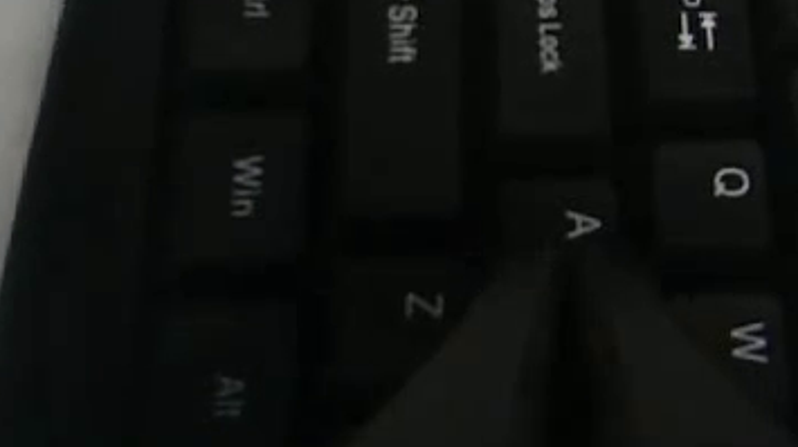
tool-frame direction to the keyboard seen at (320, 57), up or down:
Up.
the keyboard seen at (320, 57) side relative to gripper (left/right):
Left.
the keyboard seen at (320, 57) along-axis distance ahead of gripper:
0.030 metres.
